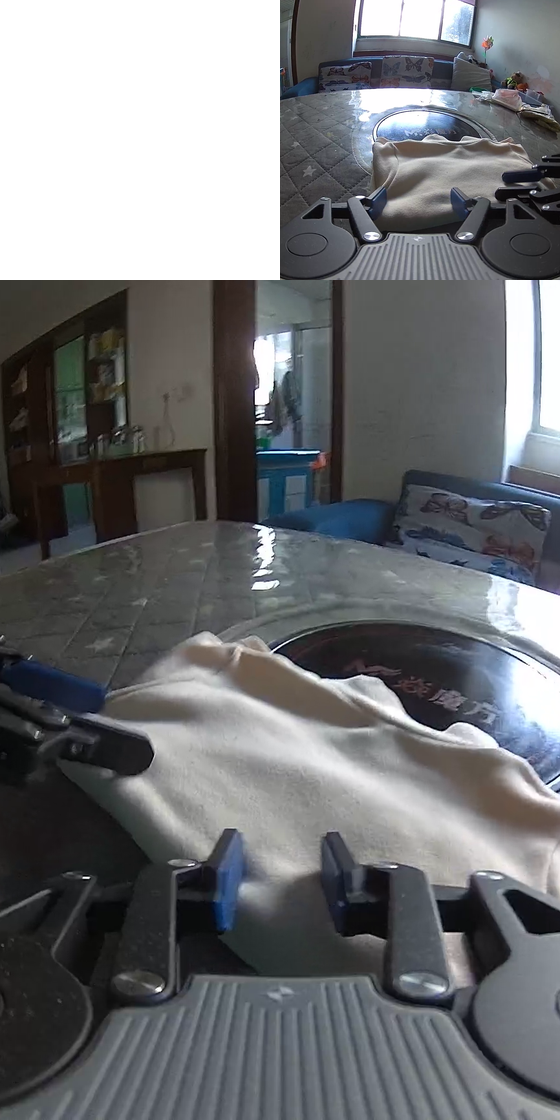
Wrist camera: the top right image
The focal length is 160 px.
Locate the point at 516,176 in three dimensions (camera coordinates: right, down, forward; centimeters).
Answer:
(13.1, 4.7, 18.4)

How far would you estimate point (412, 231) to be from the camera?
142mm

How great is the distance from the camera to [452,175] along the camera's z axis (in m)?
0.200

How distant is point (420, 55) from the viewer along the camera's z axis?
84.35 inches

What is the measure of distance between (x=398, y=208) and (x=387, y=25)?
284.7 centimetres

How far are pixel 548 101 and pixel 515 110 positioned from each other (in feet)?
4.548

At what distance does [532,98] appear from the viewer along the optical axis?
4.292 ft

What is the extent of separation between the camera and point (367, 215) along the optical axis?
0.075 m

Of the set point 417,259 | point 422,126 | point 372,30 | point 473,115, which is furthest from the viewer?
point 372,30

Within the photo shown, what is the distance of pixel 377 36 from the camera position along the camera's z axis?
2124 millimetres

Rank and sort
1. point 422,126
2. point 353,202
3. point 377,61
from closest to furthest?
point 353,202 < point 422,126 < point 377,61

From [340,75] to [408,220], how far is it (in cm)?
179.2

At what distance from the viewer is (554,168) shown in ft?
0.483

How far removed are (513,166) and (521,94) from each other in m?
1.671

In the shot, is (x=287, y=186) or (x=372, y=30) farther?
(x=372, y=30)

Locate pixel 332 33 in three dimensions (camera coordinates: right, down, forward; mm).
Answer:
(-1048, -1315, 1395)

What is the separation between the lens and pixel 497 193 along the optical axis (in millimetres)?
169

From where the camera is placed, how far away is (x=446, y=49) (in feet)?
8.010

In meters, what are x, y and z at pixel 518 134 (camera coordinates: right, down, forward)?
(0.271, -0.019, 0.383)

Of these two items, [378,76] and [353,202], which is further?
[378,76]

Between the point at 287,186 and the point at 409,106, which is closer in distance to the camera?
the point at 287,186

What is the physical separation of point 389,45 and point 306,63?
1275 millimetres

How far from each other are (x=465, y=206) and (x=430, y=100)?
44.4cm
